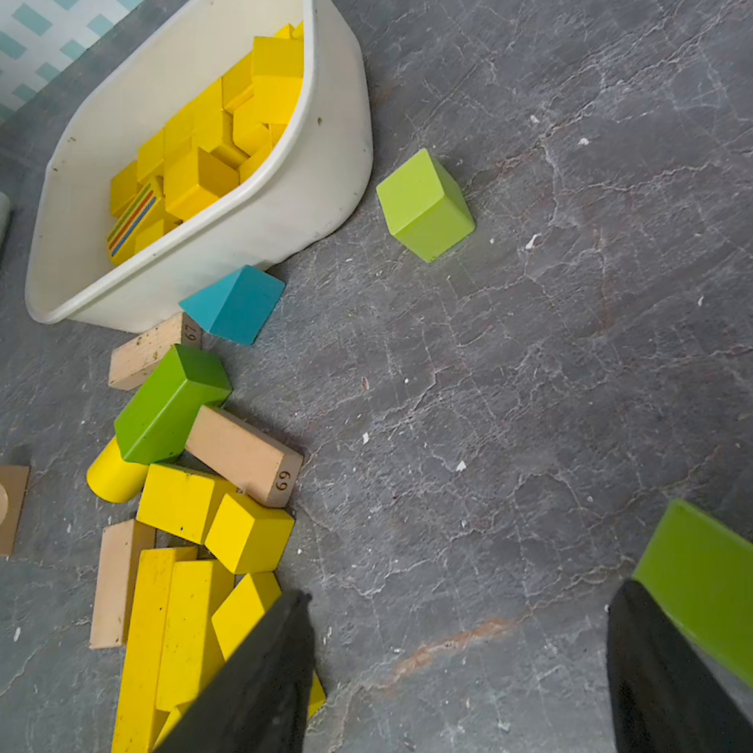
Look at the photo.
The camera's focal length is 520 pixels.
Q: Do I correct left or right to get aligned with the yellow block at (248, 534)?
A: left
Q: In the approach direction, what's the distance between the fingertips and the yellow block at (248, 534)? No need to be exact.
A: 11cm
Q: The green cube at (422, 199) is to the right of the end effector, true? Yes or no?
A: no
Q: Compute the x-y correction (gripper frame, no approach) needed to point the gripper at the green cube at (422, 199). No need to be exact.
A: left: 2cm / up: 4cm
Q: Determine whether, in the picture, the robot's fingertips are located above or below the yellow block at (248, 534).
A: below
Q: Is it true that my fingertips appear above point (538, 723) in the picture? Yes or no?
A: yes
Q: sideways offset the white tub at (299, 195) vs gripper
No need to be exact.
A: left: 8cm
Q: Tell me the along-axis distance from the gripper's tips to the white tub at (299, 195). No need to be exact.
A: 19cm
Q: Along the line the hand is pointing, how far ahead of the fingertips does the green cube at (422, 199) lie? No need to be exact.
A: 16cm
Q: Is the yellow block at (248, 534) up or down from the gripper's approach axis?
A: down
